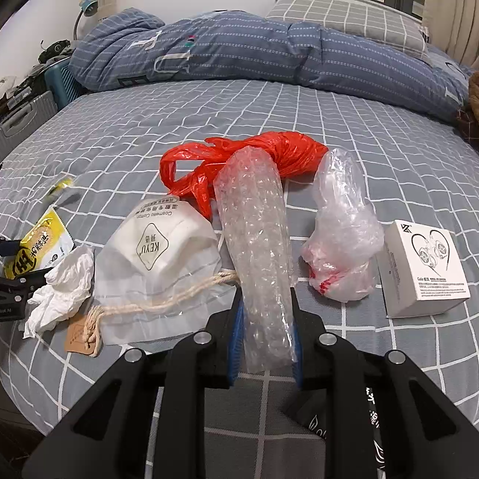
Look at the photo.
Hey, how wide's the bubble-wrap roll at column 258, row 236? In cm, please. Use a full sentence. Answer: A grasp on the bubble-wrap roll at column 258, row 236 requires a jaw opening of about 3.1 centimetres.
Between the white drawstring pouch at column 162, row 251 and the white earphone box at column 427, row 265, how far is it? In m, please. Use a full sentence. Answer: Going straight from the white earphone box at column 427, row 265 to the white drawstring pouch at column 162, row 251 covers 0.187 metres.
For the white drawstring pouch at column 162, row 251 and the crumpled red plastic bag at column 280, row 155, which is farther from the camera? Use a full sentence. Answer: Given the white drawstring pouch at column 162, row 251 and the crumpled red plastic bag at column 280, row 155, the farther one from the lens is the crumpled red plastic bag.
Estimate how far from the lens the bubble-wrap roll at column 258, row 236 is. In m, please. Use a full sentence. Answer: The distance from the camera to the bubble-wrap roll at column 258, row 236 is 0.119 metres.
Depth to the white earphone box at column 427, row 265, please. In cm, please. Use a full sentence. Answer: Along the camera's viewing axis, the white earphone box at column 427, row 265 is 13.9 centimetres out.
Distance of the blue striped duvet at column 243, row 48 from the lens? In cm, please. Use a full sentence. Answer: In this image, the depth of the blue striped duvet at column 243, row 48 is roughly 47.6 centimetres.
